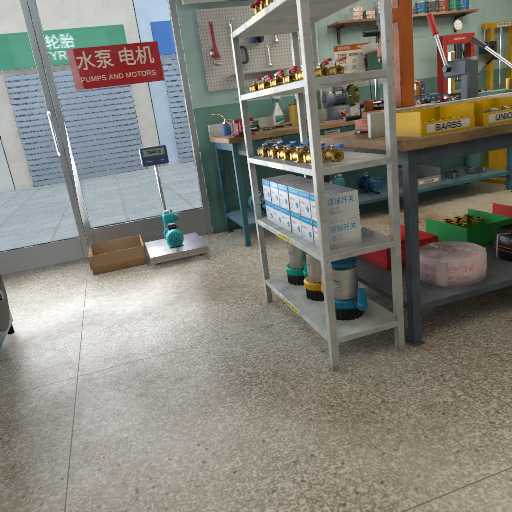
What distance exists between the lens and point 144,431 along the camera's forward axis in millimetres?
1642

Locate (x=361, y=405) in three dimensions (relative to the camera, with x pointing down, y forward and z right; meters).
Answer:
(0.522, 1.622, 0.368)

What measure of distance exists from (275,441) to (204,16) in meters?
3.405

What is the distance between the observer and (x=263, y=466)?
4.614ft

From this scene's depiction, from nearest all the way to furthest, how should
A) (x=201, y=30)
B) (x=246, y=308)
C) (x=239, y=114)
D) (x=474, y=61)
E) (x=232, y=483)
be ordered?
(x=232, y=483)
(x=474, y=61)
(x=246, y=308)
(x=201, y=30)
(x=239, y=114)

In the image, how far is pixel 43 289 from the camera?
10.947 feet

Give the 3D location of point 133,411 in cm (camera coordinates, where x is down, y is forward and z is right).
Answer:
(59.1, 176.5, -46.6)

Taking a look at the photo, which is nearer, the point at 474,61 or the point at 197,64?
the point at 474,61

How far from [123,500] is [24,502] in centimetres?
31.4

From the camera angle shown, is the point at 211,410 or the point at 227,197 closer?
the point at 211,410

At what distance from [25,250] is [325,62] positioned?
3122mm

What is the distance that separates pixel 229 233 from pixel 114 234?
0.996m

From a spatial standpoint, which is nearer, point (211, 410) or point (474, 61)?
point (211, 410)

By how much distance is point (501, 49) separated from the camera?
462.1 centimetres

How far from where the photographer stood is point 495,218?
2.597 meters

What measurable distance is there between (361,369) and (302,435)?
0.437m

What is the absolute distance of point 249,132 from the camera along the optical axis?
2302 millimetres

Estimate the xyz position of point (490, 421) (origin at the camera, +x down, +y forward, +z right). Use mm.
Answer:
(521, 1463, 739)

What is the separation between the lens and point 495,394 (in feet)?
5.198

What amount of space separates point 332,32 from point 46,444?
3892 mm

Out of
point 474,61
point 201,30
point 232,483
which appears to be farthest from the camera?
point 201,30

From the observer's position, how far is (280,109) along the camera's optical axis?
4023mm

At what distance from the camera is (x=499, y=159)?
192.91 inches
